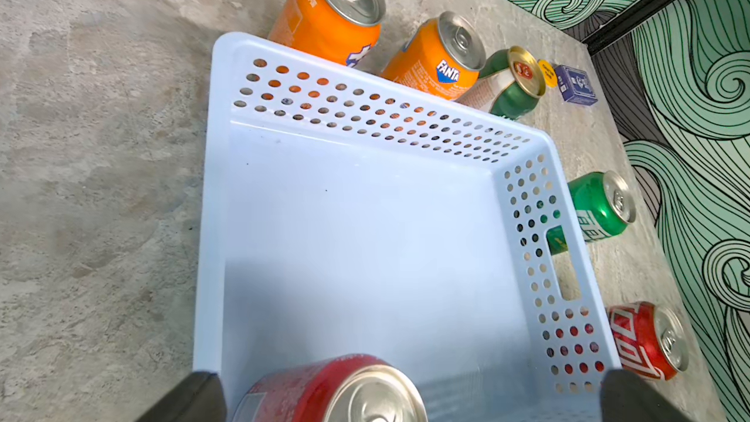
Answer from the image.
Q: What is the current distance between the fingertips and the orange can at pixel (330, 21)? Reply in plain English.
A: About 22.1 cm straight-line.
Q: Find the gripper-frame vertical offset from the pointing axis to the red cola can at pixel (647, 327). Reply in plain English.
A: It's 19.0 cm down.
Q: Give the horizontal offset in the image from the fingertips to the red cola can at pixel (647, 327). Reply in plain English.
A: 21.1 cm to the right, roughly.
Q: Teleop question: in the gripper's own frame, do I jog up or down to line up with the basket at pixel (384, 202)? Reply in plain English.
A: To aim directly at the basket at pixel (384, 202), the end effector must shift, in its own frame, down.
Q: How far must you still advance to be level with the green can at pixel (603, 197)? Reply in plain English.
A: Looks like 27.1 cm.
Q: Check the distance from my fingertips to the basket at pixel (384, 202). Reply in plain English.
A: 26.3 cm away.
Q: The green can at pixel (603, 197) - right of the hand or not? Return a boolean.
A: True
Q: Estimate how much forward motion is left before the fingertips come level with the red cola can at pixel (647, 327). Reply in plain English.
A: It's 19.0 cm.
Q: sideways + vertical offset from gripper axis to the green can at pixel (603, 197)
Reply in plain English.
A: It's 19.0 cm to the right and 11.3 cm down.
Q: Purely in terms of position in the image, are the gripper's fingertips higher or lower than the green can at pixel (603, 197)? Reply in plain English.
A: The gripper's fingertips are lower in the image.
